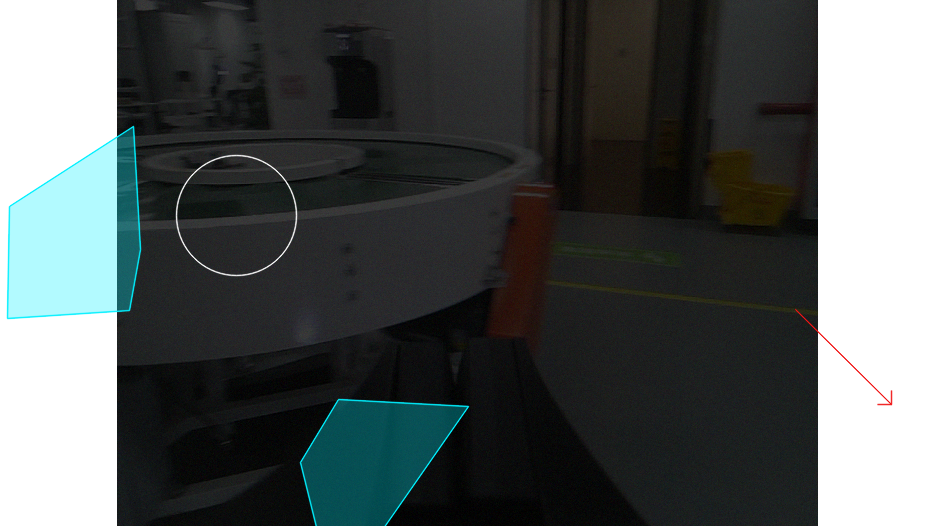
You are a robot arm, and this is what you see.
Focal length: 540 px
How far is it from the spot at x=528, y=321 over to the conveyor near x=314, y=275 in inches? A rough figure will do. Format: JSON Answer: {"answer_in": 19}
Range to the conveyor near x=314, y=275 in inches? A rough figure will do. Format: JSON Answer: {"answer_in": 35}
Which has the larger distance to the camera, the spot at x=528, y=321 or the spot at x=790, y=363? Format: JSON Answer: {"answer": "spot at x=790, y=363"}
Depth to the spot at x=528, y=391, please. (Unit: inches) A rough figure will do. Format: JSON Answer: {"answer_in": 4}
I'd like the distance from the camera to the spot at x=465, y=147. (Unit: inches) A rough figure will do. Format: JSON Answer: {"answer_in": 83}
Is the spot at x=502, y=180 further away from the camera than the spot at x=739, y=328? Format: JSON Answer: {"answer": false}
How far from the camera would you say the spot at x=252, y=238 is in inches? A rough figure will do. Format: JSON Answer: {"answer_in": 33}
